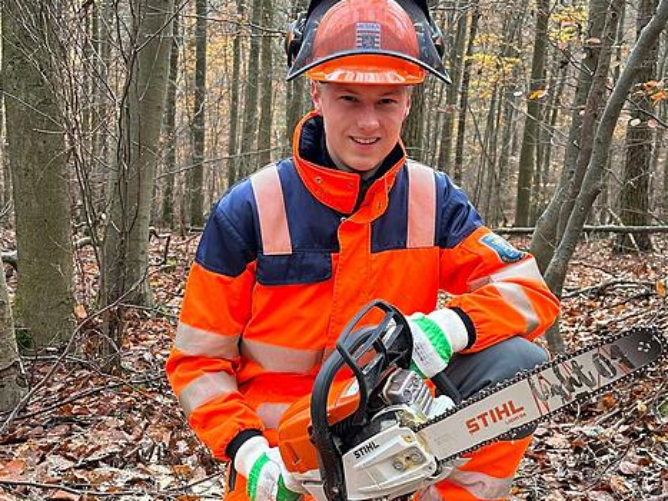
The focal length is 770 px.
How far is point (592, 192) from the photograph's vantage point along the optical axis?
13.3 ft

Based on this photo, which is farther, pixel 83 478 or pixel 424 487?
pixel 83 478

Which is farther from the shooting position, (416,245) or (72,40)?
(72,40)

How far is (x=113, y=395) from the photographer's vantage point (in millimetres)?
4686

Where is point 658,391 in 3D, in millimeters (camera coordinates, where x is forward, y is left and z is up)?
(3872, -1651, -716)

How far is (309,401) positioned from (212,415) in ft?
1.17

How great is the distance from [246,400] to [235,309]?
302mm

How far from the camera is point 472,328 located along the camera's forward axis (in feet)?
6.95

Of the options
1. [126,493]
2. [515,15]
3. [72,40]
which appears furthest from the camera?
[515,15]

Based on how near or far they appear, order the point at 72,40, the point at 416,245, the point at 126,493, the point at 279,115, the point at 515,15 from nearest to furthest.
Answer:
the point at 416,245
the point at 126,493
the point at 72,40
the point at 515,15
the point at 279,115

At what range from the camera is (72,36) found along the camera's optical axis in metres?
4.70

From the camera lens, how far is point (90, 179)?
510 centimetres

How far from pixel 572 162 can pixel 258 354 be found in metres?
2.73

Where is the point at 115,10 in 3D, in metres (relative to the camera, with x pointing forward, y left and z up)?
(4.63, 1.29, 1.41)

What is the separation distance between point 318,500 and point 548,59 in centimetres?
1629

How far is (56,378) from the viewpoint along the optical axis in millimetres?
4963

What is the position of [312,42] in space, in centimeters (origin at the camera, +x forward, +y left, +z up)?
(215, 6, 58)

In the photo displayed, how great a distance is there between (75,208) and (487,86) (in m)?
13.6

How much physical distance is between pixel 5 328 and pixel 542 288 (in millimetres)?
3103

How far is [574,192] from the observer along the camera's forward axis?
4.25 metres

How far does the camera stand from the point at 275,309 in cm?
228

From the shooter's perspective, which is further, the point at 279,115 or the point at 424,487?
the point at 279,115

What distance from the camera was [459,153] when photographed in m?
17.3
